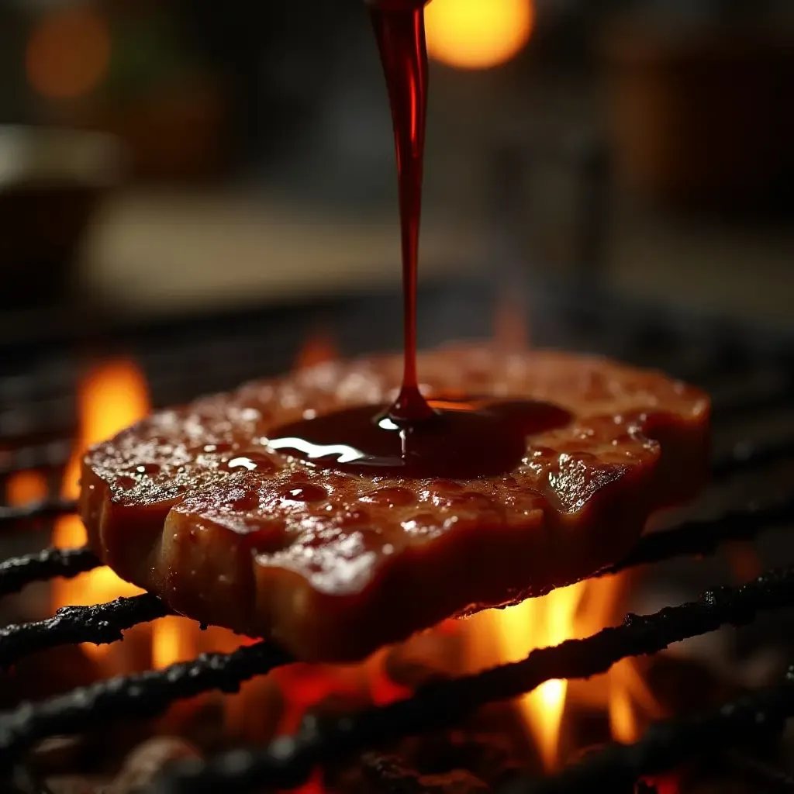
The picture puts the glistening meat at a depth of 34.6 centimetres.
From where the picture was taken, the surface at 452,488 is about 36.3 centimetres away.
The distance between the camera and the surface at 454,554 comes out to 34.4 centimetres.
